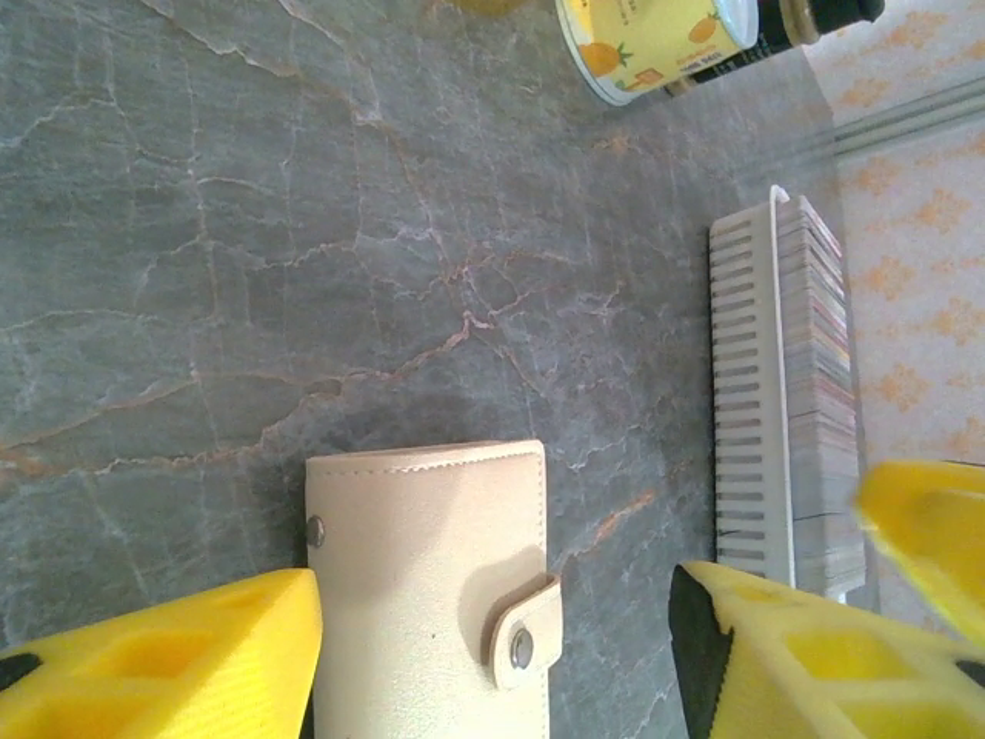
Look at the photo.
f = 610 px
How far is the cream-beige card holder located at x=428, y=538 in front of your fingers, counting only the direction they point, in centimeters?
3.7
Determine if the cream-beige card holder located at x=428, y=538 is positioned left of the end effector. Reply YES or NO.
YES
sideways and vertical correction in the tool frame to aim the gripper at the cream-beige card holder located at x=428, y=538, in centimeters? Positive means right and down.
(-1.4, 2.1)
